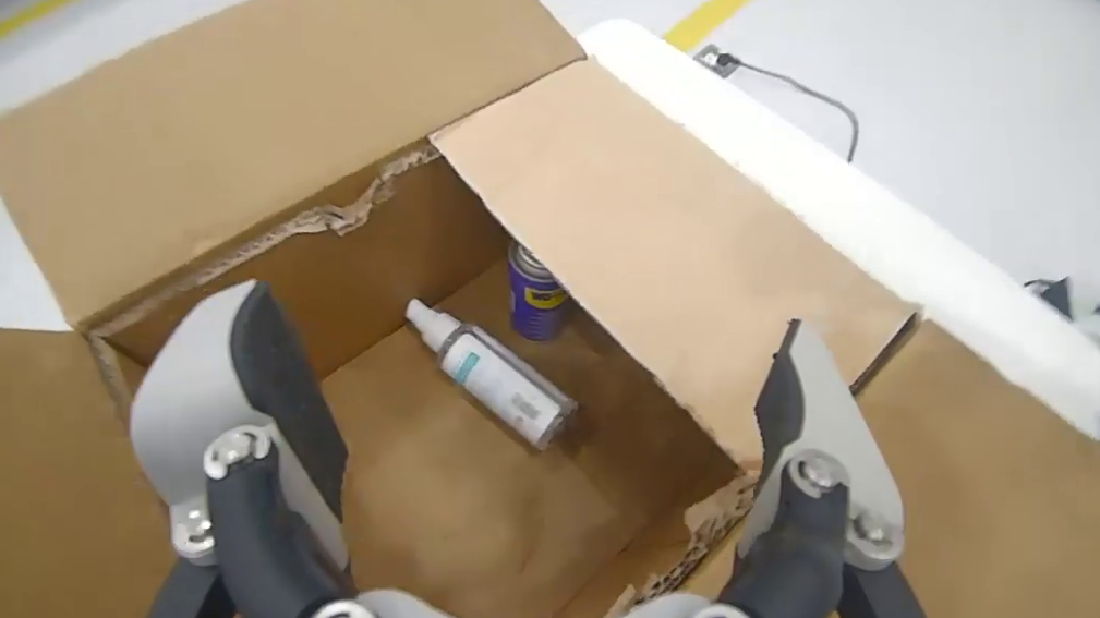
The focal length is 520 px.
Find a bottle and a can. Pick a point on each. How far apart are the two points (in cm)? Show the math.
Bottle: pixel (490, 375), depth ≈ 33.9 cm
Can: pixel (536, 295), depth ≈ 32.5 cm
Offset across the image ≈ 6.0 cm
Depth offset = 33.9 - 32.5 = 1.4 cm
Straight-line distance = √(offset across the image² + depth offset²) = √(6.0² + 1.4²) = 6.2 cm
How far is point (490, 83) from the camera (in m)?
0.298
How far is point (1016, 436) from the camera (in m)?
0.214
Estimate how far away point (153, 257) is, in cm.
22.9
